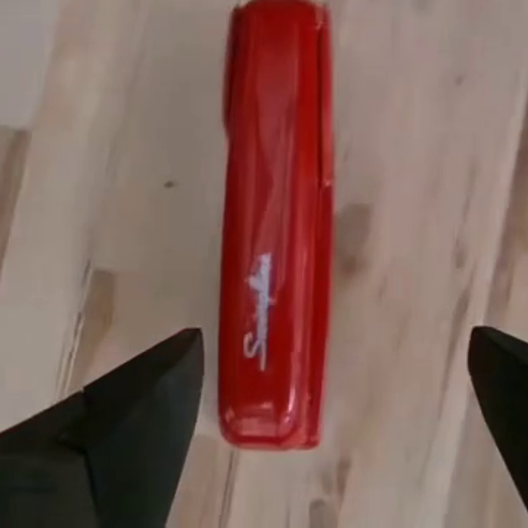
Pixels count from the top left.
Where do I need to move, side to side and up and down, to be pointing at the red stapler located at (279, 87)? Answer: Just 2 cm left and 6 cm up.
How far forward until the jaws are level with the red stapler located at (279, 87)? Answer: 9 cm from the fingertips.
